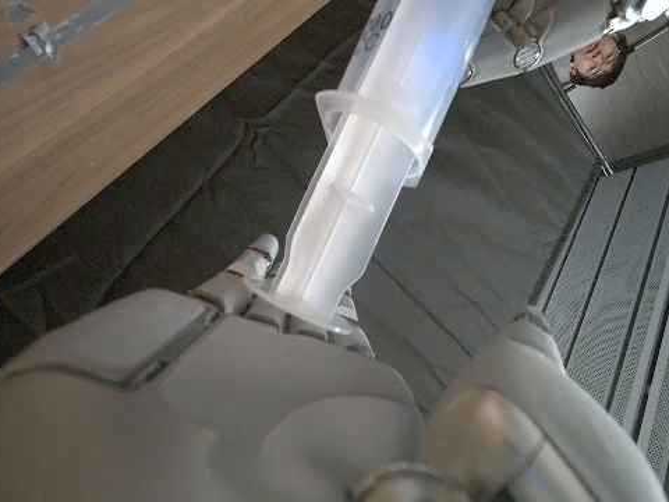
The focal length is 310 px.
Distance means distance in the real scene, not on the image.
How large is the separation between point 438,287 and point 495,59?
578 millimetres

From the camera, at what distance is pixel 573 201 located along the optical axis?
92.7cm

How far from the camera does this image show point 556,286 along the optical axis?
5.488 feet

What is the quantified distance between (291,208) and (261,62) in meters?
0.251

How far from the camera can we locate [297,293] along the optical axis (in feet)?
0.365

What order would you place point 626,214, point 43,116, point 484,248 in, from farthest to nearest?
point 626,214, point 484,248, point 43,116

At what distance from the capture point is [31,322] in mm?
438

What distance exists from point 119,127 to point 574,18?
0.448 m

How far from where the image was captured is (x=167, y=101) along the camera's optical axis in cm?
43.8

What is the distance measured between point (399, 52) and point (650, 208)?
2236 mm

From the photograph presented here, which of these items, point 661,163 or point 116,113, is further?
point 661,163

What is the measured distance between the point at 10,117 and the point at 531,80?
3.605ft

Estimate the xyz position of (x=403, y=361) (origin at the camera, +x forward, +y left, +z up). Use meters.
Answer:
(0.652, -0.151, -0.222)

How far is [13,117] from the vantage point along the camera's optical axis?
0.878 ft

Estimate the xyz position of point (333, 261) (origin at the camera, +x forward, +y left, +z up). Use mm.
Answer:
(113, 0, -4)

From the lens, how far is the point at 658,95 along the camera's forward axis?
5.106 feet

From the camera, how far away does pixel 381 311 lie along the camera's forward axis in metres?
0.640

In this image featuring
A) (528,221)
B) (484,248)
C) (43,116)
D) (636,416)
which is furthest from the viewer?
(636,416)

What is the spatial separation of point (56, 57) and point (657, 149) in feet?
8.554

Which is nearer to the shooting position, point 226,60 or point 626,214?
point 226,60

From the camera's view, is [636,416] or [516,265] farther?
[636,416]

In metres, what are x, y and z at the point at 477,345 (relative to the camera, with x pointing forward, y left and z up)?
(0.736, -0.354, -0.215)

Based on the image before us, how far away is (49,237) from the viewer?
0.452 m
